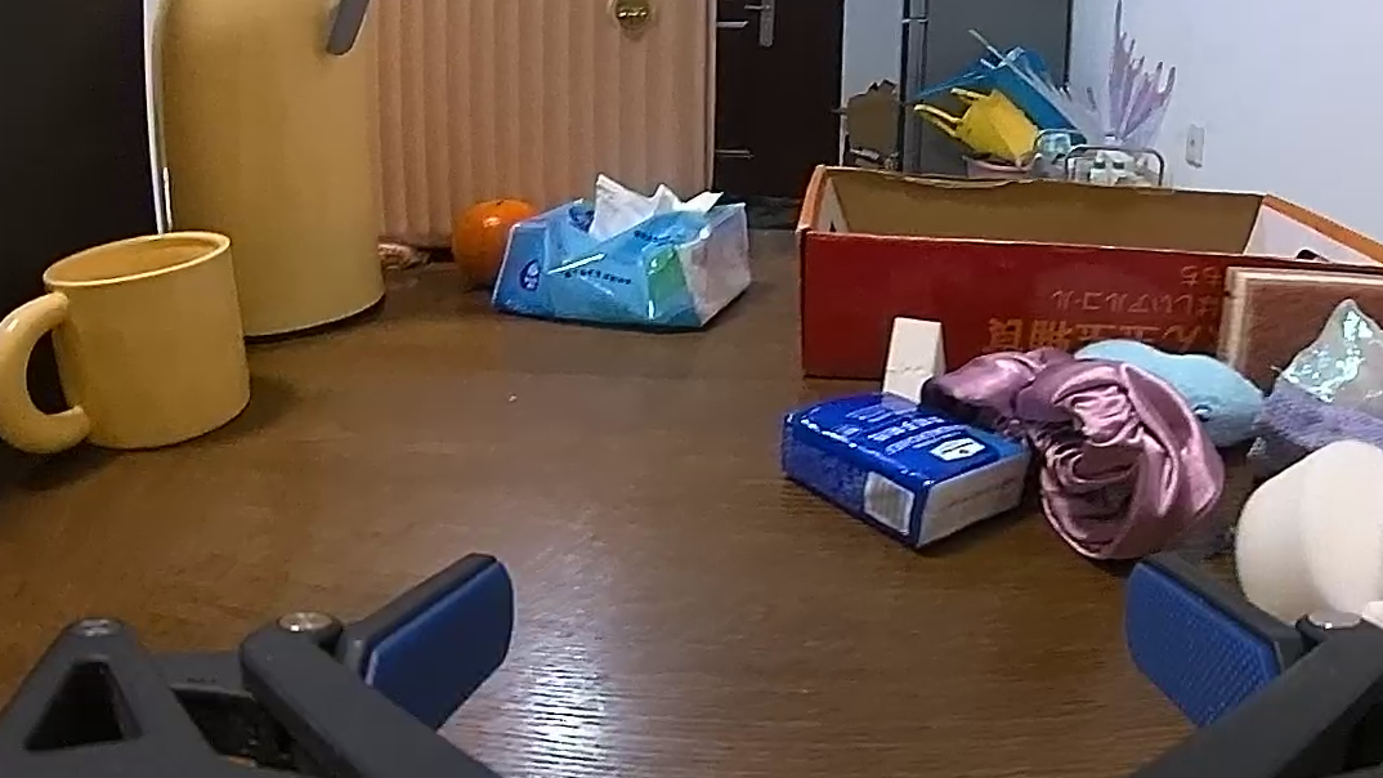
(1) The yellow mug at (133,344): which way does the blue tissue pack at (905,466) have to move to get there, right or left? Answer in JSON.
Solution: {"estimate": "left"}
(2) In the wrist camera image, does the scrunchie at (1099,454) need to be moved right or left to be at the yellow mug at (133,344)? Answer in JSON.
Solution: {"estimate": "left"}
(3) Up or down: where is the yellow mug at (133,344) in the image relative to the blue tissue pack at (905,466)? Answer in JSON.
Solution: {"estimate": "up"}
